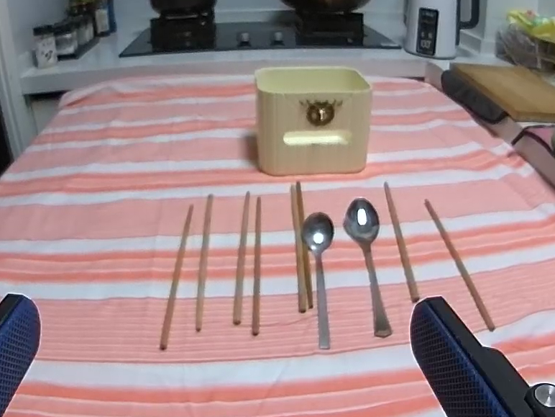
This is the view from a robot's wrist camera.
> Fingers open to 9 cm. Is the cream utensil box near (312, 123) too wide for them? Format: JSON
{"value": true}
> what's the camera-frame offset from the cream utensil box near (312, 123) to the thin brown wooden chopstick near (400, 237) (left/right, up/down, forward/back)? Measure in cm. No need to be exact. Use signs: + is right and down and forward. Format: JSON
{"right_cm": 8, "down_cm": 14, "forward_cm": -11}
